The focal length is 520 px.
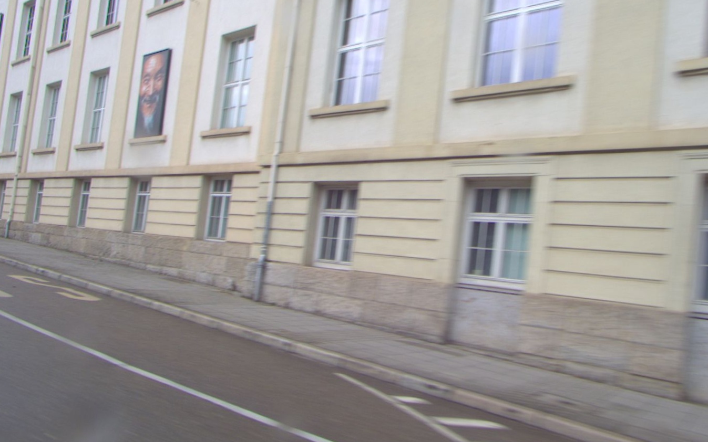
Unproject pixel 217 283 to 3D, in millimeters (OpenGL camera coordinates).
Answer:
(-3936, -1776, -15366)

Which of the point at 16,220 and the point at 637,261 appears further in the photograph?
the point at 16,220

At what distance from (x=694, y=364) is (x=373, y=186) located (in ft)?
22.4

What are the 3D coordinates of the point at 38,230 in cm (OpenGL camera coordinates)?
(-1388, -46, -2409)

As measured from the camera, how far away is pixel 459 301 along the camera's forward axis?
9931mm

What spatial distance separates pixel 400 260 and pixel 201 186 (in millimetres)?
8523

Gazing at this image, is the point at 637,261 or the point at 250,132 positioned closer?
the point at 637,261

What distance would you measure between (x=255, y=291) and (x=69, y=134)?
49.2 ft

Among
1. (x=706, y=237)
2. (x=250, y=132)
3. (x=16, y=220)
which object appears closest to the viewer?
(x=706, y=237)

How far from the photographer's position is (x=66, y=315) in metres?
8.85

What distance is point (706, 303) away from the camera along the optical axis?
7.44m

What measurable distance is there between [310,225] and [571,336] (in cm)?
664

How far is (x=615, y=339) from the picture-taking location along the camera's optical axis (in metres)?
7.74

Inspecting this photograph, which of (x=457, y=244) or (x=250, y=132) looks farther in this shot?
(x=250, y=132)

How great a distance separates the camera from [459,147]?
1010cm

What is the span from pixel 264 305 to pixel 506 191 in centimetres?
639

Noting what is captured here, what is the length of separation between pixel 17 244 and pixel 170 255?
10381mm

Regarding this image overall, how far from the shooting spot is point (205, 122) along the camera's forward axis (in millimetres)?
17284

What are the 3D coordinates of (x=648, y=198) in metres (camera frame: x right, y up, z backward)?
(4.61, 0.35, -7.82)

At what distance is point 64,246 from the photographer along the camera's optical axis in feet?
72.8

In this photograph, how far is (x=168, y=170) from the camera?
58.6 feet

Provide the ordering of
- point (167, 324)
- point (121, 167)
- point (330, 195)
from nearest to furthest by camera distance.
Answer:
point (167, 324) < point (330, 195) < point (121, 167)

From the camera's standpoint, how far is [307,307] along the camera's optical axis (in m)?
12.1
